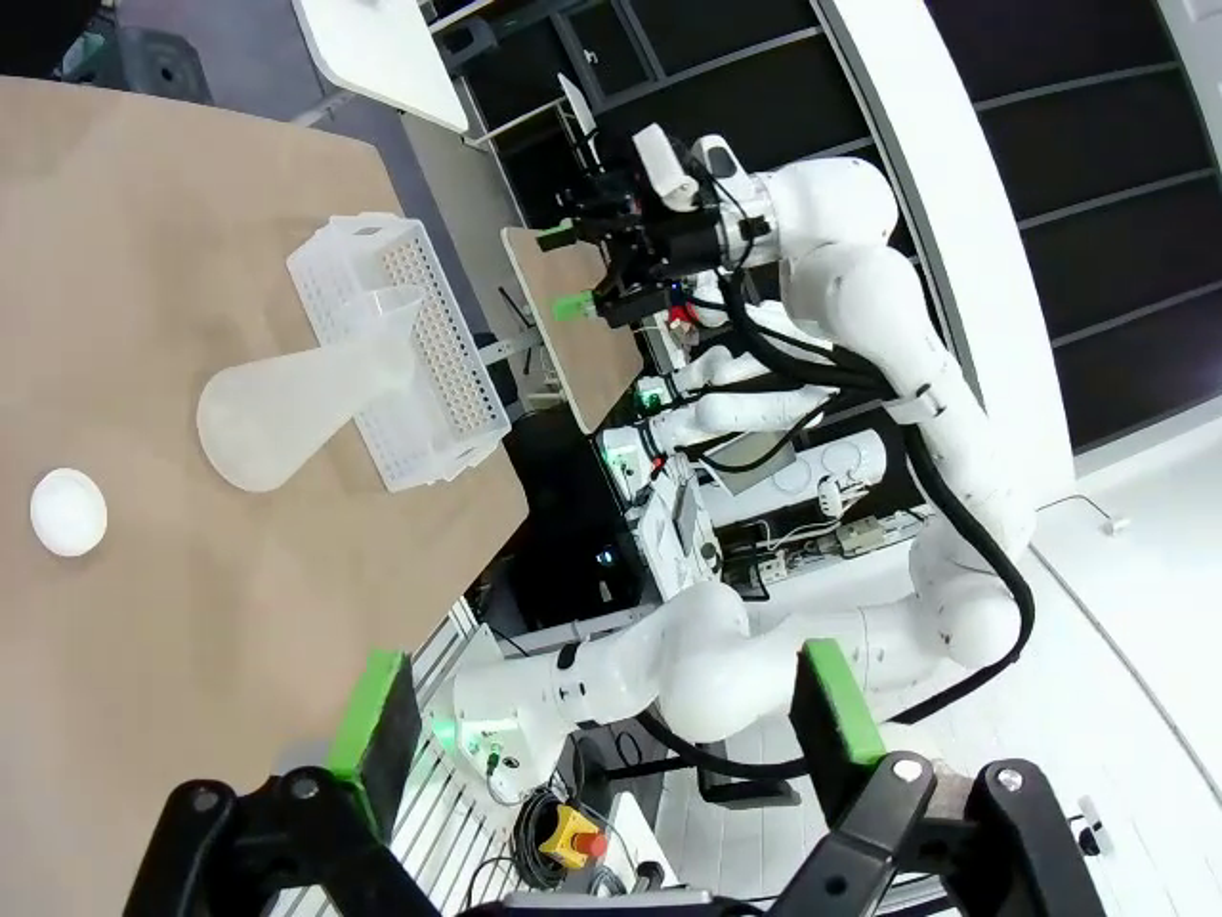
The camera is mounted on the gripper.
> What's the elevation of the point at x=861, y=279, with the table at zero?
19.8 in
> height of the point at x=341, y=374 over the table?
5.3 in
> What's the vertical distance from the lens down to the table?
15.7 in
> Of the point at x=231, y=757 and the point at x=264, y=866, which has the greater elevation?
The point at x=264, y=866
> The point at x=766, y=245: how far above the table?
17.2 in
